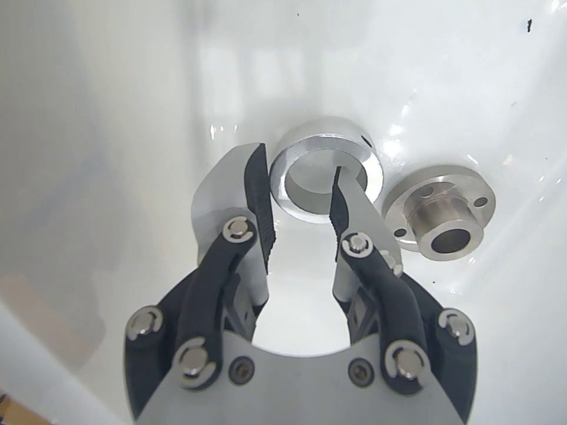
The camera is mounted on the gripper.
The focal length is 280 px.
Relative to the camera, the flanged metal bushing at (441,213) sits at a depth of 13.1 cm.
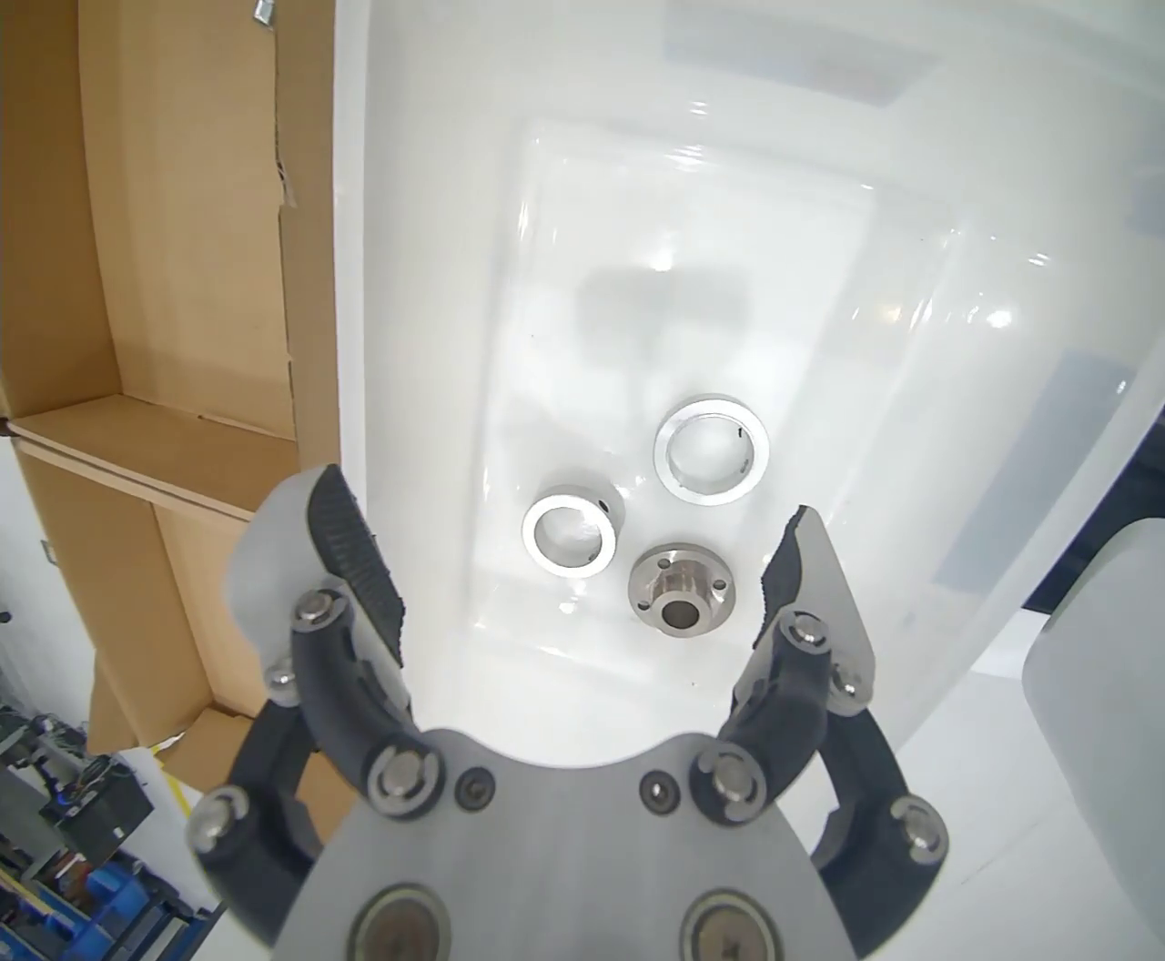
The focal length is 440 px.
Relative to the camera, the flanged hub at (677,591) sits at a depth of 21.0 cm.
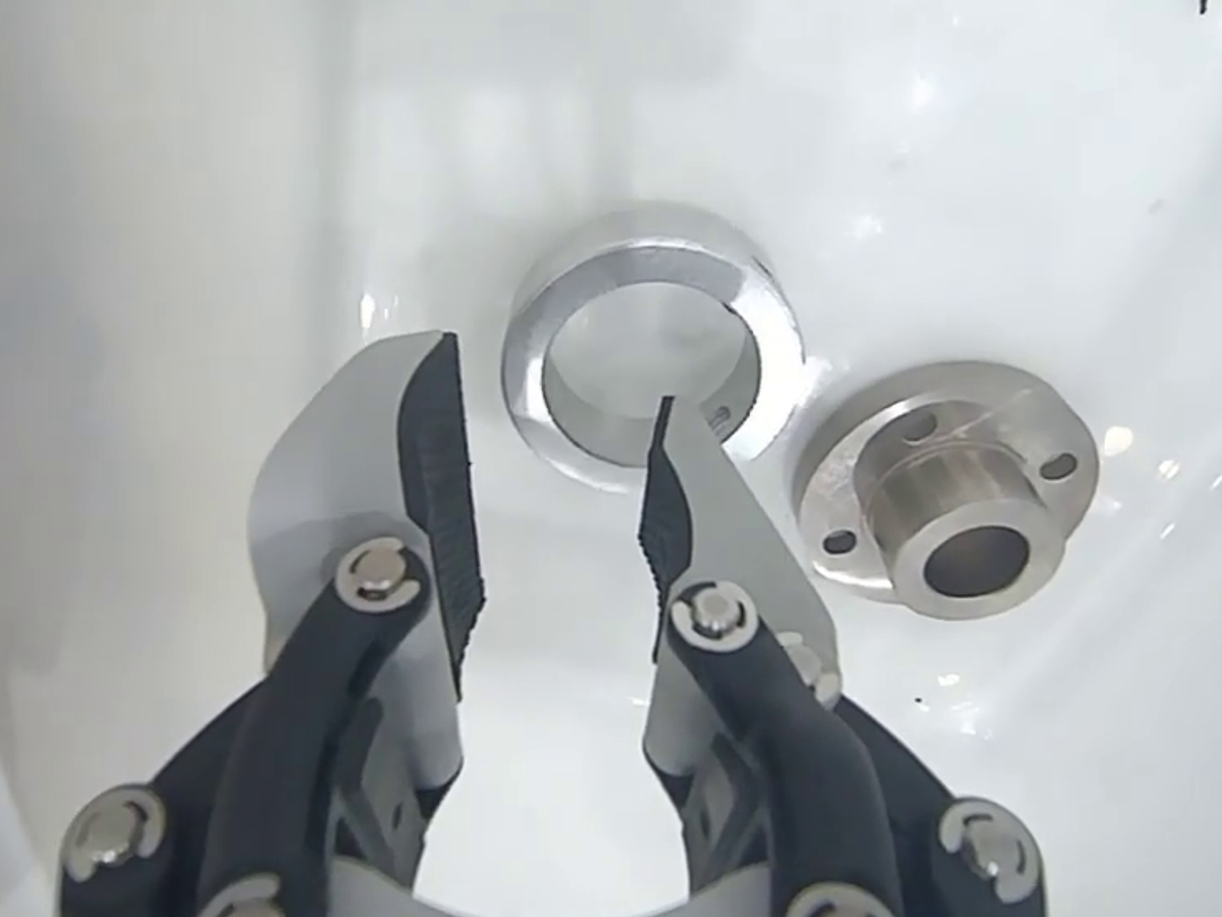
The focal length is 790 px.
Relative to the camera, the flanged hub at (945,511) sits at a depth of 13.7 cm.
